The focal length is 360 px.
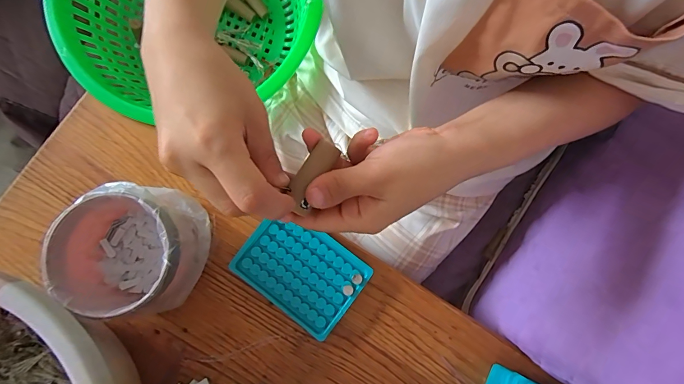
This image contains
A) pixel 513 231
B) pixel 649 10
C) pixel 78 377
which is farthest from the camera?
pixel 513 231

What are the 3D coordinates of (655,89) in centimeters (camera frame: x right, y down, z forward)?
(22.6, -7.4, 25.7)

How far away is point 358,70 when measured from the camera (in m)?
0.353

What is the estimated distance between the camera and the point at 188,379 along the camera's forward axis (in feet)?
1.263

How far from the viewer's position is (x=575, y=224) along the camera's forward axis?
401 millimetres

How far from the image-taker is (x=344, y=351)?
1.295 ft

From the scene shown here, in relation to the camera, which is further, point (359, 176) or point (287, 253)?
point (287, 253)

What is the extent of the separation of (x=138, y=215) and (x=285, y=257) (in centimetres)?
16.9

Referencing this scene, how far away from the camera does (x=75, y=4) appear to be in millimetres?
439

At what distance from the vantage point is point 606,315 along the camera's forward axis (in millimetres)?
305

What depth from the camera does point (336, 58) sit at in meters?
0.389

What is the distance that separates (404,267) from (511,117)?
23.8 centimetres

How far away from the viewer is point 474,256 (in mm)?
518

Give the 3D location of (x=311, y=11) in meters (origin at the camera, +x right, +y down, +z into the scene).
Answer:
(-0.035, -0.211, 0.417)

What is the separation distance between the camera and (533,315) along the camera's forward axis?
381 millimetres

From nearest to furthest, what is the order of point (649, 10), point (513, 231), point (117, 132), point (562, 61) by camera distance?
1. point (649, 10)
2. point (562, 61)
3. point (117, 132)
4. point (513, 231)

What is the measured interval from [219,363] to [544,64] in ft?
1.340

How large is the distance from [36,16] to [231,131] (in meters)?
0.644

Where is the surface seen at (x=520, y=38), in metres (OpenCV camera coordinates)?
(0.112, -0.096, 0.222)

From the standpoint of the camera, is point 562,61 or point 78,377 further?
point 78,377

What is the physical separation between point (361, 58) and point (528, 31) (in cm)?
15.8
